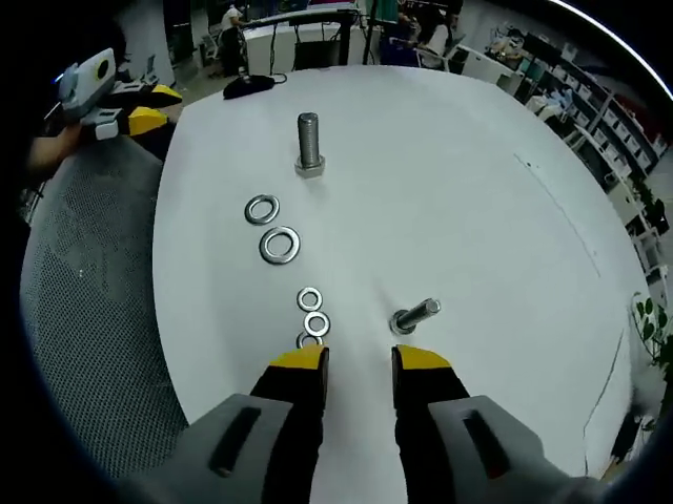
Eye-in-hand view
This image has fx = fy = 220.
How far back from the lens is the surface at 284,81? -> Somewhere near 36.9 centimeters.
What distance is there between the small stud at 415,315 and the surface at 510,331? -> Approximately 12.3 centimeters.
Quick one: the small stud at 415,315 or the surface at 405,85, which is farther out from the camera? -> Looks like the surface at 405,85.
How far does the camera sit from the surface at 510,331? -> Somewhere near 15.5 centimeters.
